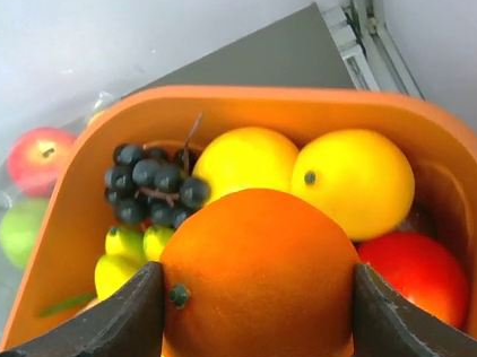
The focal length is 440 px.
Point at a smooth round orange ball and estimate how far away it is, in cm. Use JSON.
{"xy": [260, 266], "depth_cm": 12.2}
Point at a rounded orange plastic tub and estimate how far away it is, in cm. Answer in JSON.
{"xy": [461, 186], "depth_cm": 24.8}
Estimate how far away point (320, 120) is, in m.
0.264
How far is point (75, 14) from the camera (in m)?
0.416
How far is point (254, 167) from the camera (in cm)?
26.8
